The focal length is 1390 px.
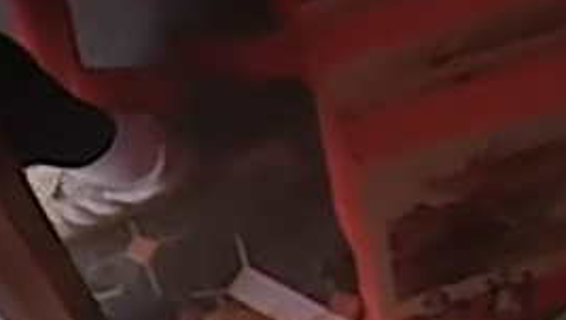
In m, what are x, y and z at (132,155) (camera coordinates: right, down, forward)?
(-0.160, -0.004, 1.496)

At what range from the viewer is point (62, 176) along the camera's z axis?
1.495m

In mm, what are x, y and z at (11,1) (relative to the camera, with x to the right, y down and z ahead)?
(-251, -147, 1311)

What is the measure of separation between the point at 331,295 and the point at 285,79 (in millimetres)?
268

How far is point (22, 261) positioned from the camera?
1.180 meters

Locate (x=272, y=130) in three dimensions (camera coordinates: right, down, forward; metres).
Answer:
(-0.013, -0.036, 1.681)

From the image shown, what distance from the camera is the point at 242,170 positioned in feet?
5.622

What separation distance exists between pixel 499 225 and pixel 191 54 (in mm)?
464

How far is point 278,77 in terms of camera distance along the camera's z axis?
5.333ft

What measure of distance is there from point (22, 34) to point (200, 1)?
9.54 inches

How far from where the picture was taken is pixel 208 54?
5.227 feet

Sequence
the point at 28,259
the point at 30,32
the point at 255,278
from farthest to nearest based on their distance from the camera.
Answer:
1. the point at 255,278
2. the point at 30,32
3. the point at 28,259

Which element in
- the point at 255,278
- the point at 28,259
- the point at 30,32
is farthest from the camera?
the point at 255,278

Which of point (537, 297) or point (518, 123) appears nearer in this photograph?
point (518, 123)

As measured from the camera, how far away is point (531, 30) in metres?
1.296

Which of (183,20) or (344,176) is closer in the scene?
(344,176)

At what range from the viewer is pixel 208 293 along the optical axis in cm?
152.8

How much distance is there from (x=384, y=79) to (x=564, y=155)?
0.600ft

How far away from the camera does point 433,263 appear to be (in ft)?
4.392

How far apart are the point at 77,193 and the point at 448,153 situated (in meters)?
0.461

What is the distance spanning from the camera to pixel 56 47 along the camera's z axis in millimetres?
1385

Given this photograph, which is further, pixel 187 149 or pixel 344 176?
pixel 187 149

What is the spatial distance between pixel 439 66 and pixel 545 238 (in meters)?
0.209
